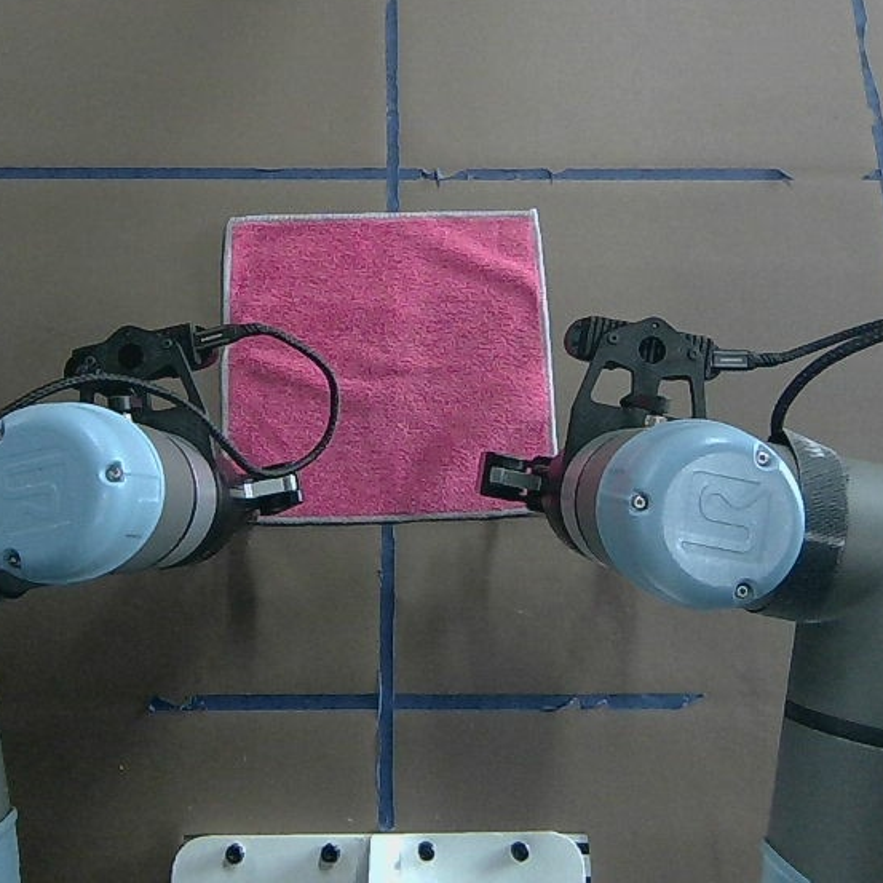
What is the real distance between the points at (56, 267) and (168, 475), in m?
0.398
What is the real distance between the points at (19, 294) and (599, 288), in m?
0.446
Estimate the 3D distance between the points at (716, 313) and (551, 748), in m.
0.341
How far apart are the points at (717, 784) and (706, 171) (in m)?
0.456
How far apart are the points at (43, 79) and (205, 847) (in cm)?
60.2
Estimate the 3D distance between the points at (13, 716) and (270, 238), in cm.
38.4
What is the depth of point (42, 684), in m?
0.759
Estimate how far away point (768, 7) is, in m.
0.957
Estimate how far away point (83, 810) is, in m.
0.732
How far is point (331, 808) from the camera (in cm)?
73.4
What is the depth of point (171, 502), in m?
0.525
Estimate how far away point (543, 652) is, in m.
0.766
